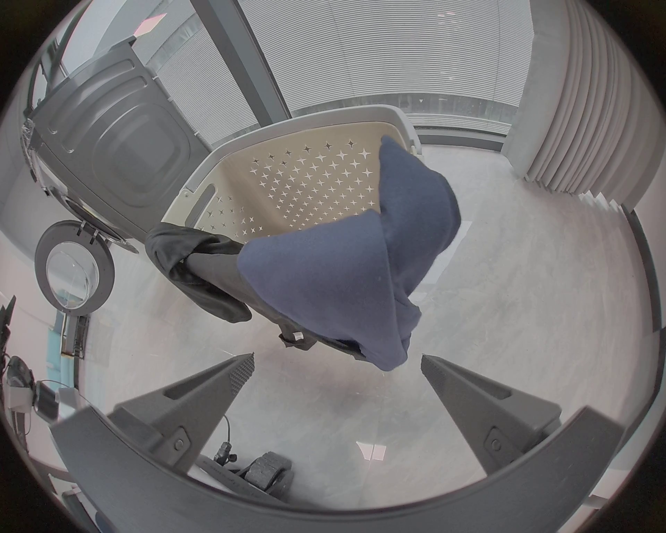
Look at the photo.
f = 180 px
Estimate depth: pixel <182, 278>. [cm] 19.6 cm
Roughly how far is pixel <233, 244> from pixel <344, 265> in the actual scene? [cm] 26.5 cm
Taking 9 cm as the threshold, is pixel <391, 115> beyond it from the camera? yes
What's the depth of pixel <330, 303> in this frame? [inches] 4.4 in
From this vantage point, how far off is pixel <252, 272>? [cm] 11.9 cm
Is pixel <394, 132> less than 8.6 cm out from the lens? no
